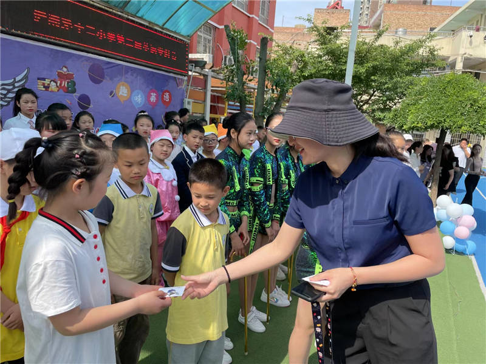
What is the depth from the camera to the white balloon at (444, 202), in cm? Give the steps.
Opposite edges: (436, 201), (452, 201)
Physical size parallel to the image plane ≈ 28.3 cm
Size in the image = 452 − 436 = 16 px
Focal length ≈ 350 px
Distance = focal length × physical size ÷ size in the image = 350 × 28.3 ÷ 16 = 619.1 cm
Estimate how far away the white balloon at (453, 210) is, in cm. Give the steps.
Opposite edges: (446, 210), (462, 210)
Physical size parallel to the image plane ≈ 25.8 cm
Size in the image = 462 − 446 = 16 px
Distance = focal length × physical size ÷ size in the image = 350 × 25.8 ÷ 16 = 564.4 cm
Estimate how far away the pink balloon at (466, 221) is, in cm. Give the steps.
Opposite edges: (459, 218), (476, 224)
Physical size parallel to the image plane ≈ 27.3 cm
Size in the image = √((476 − 459)² + (224 − 218)²) = 18 px
Distance = focal length × physical size ÷ size in the image = 350 × 27.3 ÷ 18 = 530.8 cm
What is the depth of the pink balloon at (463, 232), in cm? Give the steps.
Opposite edges: (453, 232), (470, 232)
Physical size parallel to the image plane ≈ 24.6 cm
Size in the image = 470 − 453 = 17 px
Distance = focal length × physical size ÷ size in the image = 350 × 24.6 ÷ 17 = 506.5 cm
